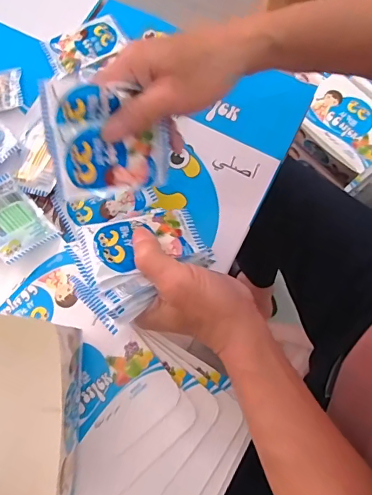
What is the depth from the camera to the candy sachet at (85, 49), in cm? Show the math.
Edge pixels: (50, 62), (121, 30)
True span across the line of sight ≈ 9.9 cm
Apparent span = √((121 − 50)² + (62 − 30)²) = 78 px
Focal length ≈ 430 px
Distance from the camera = focal length × true span / apparent span = 430 × 9.9 / 78 = 54.6 cm
